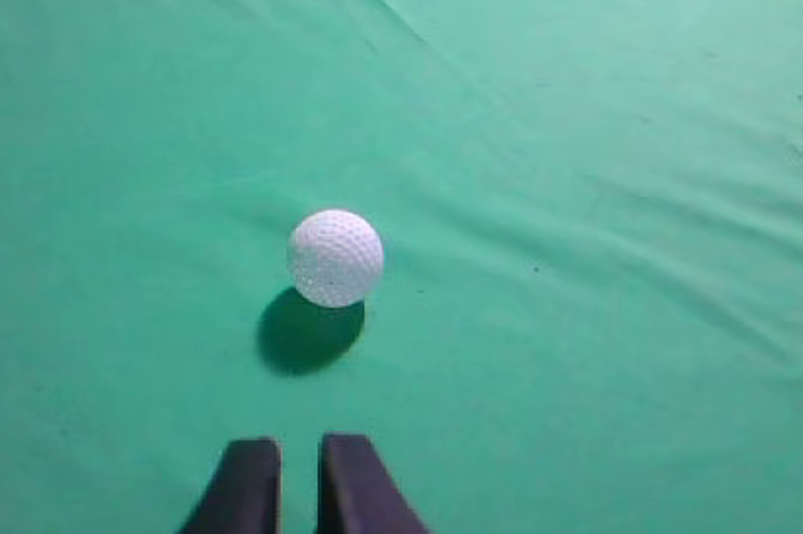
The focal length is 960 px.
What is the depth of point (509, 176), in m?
0.459
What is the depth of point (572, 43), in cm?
54.3
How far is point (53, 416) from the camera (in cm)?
35.8
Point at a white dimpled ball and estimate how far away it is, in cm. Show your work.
Location: (336, 246)
Edges: (337, 211), (337, 306)
Size in the image = 306 − 211 = 95 px
Real size ≈ 3.8 cm
Distance from the camera = focal length × real size / size in the image = 960 × 3.8 / 95 = 38.4 cm
